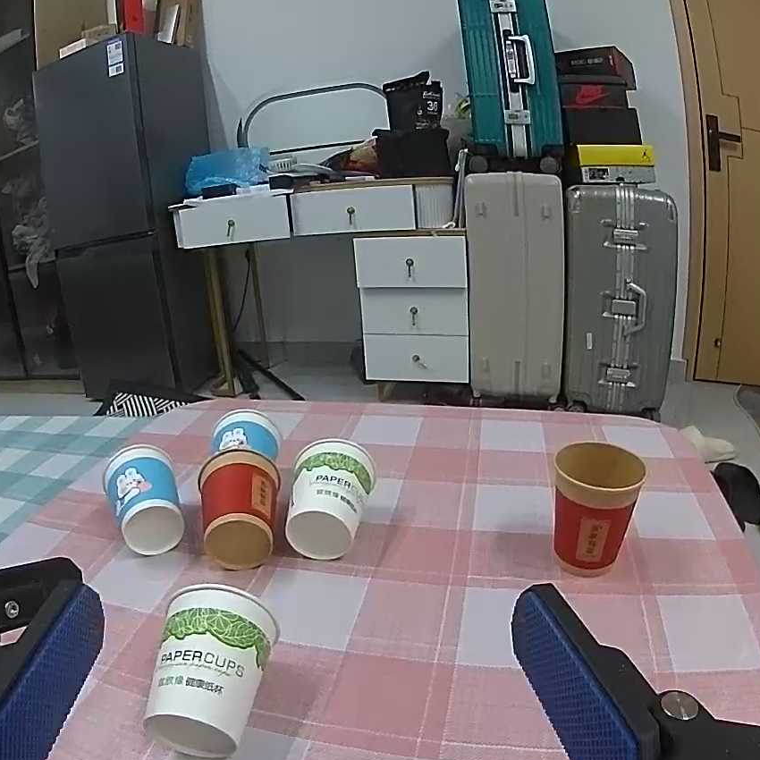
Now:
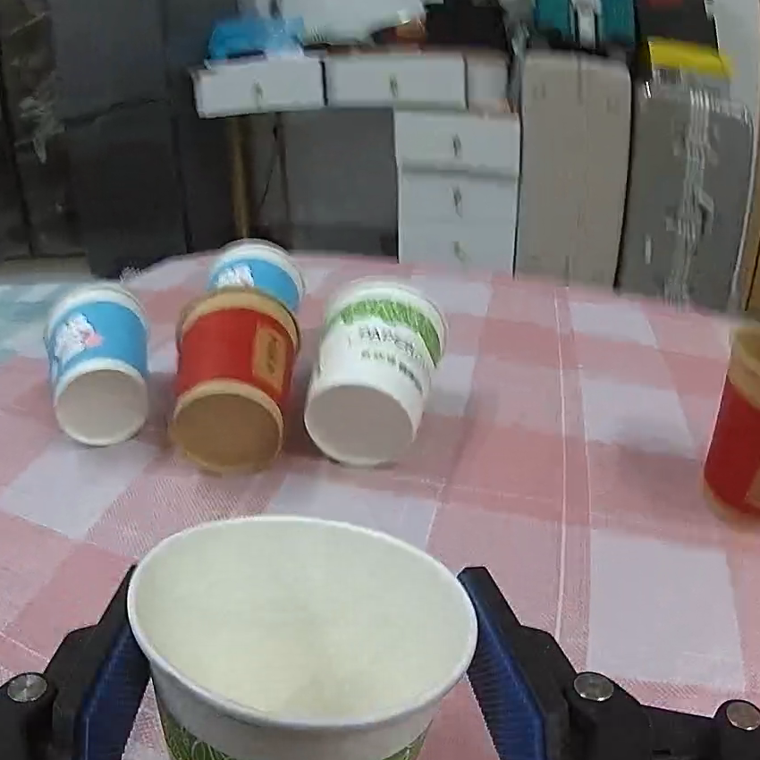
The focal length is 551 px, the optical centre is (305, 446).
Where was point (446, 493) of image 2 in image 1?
[375, 573]
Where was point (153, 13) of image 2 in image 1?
[133, 150]
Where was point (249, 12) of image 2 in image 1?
[219, 142]
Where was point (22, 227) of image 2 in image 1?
[16, 348]
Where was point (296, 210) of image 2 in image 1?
[270, 328]
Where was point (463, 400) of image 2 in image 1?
[390, 511]
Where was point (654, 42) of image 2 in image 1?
[582, 143]
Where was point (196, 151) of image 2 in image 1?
[177, 281]
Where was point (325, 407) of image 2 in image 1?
[297, 525]
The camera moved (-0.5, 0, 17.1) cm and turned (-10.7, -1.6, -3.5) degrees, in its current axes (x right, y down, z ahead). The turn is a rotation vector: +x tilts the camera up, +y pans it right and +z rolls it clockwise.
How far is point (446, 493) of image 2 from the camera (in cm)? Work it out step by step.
In image 1: (375, 573)
Lens distortion: small
With the camera's turn undone = (375, 573) rotated by (10.7, 1.6, 3.5) degrees = (384, 473)
Shift in x = 384 - 446 = -62 px
Pixels from centre = 384 - 305 = 79 px
Depth = (focal length × move right - pixels from centre × move ahead) / shift = (551 × (-0.5) - 79 × 17.1) / (-62) = (-275.5 - 1350.9) / (-62) = -1626.4 / (-62) = 26.2 cm
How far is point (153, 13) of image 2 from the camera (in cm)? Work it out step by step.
In image 1: (133, 150)
Lens distortion: too large to triangulate
Depth ≈ 131.9 cm
